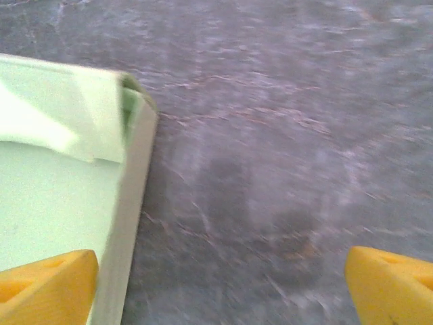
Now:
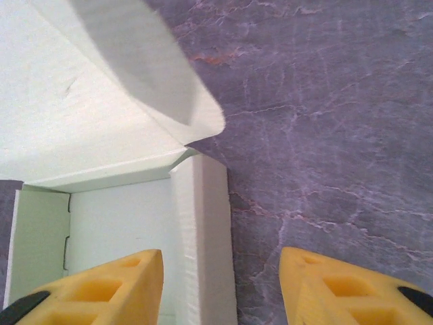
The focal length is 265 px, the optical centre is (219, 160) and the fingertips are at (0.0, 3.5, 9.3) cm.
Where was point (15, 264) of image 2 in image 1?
out of view
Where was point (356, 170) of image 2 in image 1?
[129, 53]
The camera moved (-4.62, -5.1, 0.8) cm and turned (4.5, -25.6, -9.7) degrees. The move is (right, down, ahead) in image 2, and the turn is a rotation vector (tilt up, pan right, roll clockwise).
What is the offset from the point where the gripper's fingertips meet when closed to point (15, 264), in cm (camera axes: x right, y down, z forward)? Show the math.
Same point in image 1: out of view, so can't triangulate
Depth ≈ 18.0 cm
Right of the camera = (x − centre x) × depth ÷ focal length = (15 − 219) × 18.0 ÷ 265 = -13.9 cm
Down from the camera = (y − centre y) × depth ÷ focal length = (264 − 160) × 18.0 ÷ 265 = 7.1 cm
From the fingertips = (right, down, depth) − fingertips = (-13.9, 7.1, 18.0) − (0.0, 3.5, 9.3) = (-13.9, 3.6, 8.7) cm
Is that point where the fingertips would close? no
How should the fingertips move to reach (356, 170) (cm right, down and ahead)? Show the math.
Same point in image 1: (129, 53)
Lens distortion: small
Corrected for the turn = (129, 53) rotated by (-4.5, 25.6, 9.7) degrees = (267, 77)
Parallax in y = 77 − 170 = -93 px
Pixels from centre = 77 − 160 = -83 px
Depth = (focal length × move down − pixels from centre × move ahead) ÷ parallax = (265 × (-5.1) − (-83) × 0.8) ÷ (-93) = (-1351.5 − (-66.4)) ÷ (-93) = -1285.1 ÷ (-93) = 13.8 cm
Right of the camera = (x − centre x) × depth ÷ focal length = (356 − 219) × 13.8 ÷ 265 = 7.1 cm
Down from the camera = (y − centre y) × depth ÷ focal length = (170 − 160) × 13.8 ÷ 265 = 0.5 cm
From the fingertips = (right, down, depth) − fingertips = (7.1, 0.5, 13.8) − (0.0, 3.5, 9.3) = (7.1, -3.0, 4.5) cm
Is that point where the fingertips would close? no
